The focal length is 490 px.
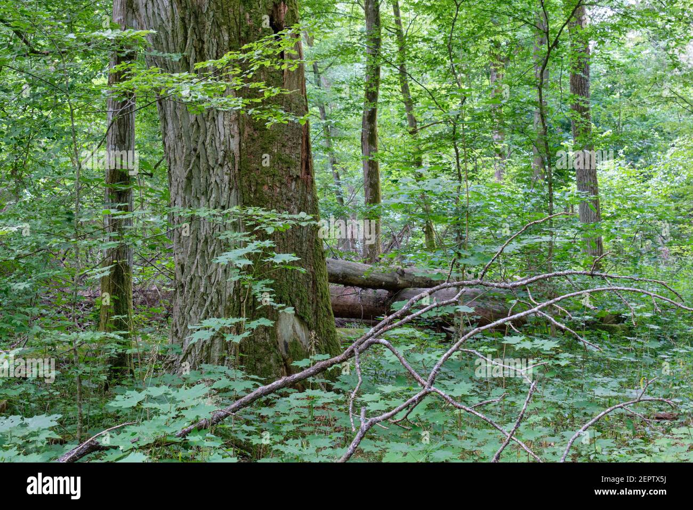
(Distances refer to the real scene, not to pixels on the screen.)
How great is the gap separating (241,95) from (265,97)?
0.91ft

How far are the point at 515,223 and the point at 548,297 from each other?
1151 mm

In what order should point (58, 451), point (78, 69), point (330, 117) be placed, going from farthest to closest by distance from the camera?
point (330, 117), point (78, 69), point (58, 451)

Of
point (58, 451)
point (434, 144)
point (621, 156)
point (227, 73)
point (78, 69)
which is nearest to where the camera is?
point (58, 451)

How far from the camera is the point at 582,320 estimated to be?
6.91 meters

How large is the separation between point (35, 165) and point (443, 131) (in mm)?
4722

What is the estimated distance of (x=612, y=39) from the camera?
7.32 meters

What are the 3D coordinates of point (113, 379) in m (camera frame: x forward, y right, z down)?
(5.11, -2.41, 1.29)

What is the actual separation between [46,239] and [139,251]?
166 centimetres

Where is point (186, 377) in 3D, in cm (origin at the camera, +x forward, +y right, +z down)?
(380, -123, 94)

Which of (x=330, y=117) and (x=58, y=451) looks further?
(x=330, y=117)

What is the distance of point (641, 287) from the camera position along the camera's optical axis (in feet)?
33.2

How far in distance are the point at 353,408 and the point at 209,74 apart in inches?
118

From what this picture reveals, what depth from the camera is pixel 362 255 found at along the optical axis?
1365cm

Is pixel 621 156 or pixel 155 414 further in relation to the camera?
pixel 621 156

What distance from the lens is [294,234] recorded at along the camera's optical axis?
4.68 m

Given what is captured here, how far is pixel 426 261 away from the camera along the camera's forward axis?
6.02 metres

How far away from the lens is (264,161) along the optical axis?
4590mm

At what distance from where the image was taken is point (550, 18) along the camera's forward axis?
35.3ft

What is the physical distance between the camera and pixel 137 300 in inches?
340

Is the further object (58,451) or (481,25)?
(481,25)

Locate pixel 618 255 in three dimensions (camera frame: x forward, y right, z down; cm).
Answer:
(1086, 597, 1)

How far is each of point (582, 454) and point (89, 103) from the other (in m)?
4.58
